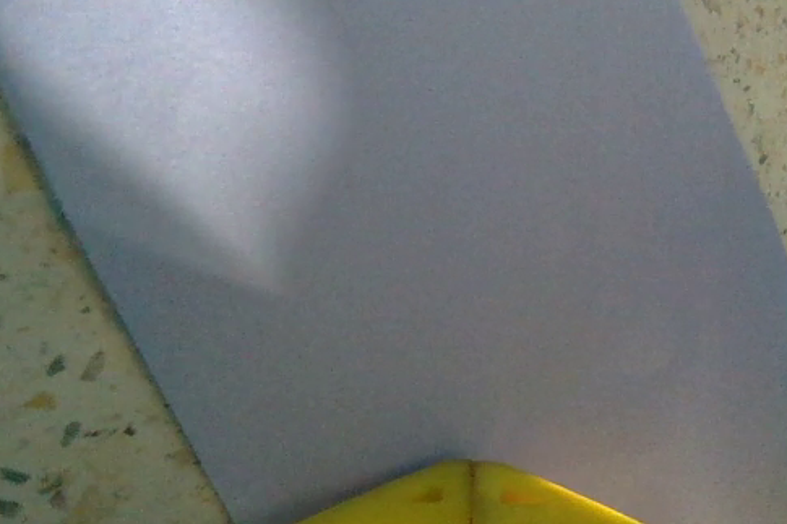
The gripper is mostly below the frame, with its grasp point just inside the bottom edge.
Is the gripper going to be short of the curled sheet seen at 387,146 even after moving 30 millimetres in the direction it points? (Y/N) N
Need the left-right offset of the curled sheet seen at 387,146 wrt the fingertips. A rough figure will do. left: 1 centimetre
